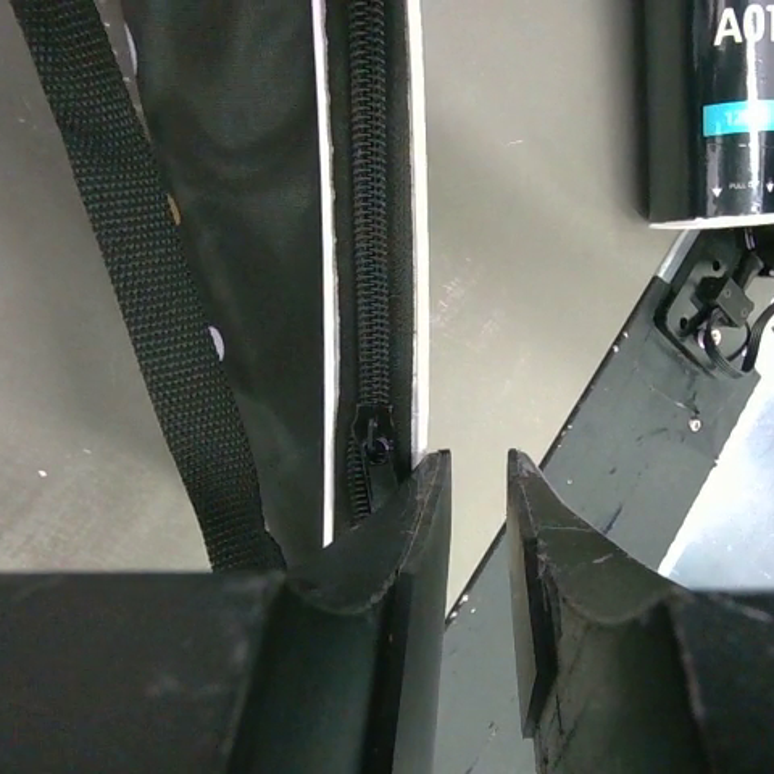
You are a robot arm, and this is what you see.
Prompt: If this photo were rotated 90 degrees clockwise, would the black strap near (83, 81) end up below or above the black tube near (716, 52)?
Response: above

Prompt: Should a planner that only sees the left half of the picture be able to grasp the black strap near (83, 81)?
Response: yes

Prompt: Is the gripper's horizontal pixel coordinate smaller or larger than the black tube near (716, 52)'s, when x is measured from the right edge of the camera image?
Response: larger

